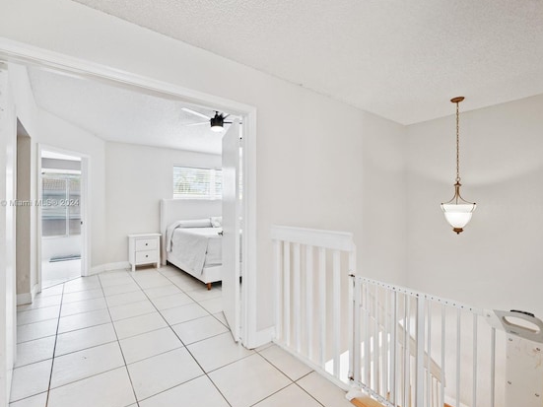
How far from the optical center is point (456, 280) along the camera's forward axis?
354 centimetres

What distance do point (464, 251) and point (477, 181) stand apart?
936 millimetres

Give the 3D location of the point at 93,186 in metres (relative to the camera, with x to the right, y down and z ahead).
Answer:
(-2.97, -0.28, 4.24)

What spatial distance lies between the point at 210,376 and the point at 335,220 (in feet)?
6.37

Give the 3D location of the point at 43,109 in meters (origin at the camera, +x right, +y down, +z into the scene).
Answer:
(-2.95, -1.21, 3.30)

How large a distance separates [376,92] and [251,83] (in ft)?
4.84

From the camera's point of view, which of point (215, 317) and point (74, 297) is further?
point (74, 297)

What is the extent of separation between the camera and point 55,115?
3488 mm

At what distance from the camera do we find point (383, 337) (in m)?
1.69

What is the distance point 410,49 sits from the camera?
2062mm

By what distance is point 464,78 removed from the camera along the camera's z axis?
2.55 m

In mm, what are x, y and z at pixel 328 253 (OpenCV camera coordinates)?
(607, 535, 2753)

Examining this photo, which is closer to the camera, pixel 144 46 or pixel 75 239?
pixel 144 46

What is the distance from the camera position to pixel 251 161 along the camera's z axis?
2.16 meters

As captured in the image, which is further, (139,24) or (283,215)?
(283,215)

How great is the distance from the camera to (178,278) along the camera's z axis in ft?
13.8

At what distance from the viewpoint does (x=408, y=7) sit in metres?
1.60

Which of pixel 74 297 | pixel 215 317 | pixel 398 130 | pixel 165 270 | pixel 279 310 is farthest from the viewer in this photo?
pixel 165 270

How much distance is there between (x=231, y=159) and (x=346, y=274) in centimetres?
181

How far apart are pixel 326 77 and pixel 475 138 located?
2.36m

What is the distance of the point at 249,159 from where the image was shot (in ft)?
7.08

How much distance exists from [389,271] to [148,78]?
3.75 meters

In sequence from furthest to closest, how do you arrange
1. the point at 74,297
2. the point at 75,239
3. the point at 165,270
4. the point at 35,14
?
the point at 75,239 → the point at 165,270 → the point at 74,297 → the point at 35,14
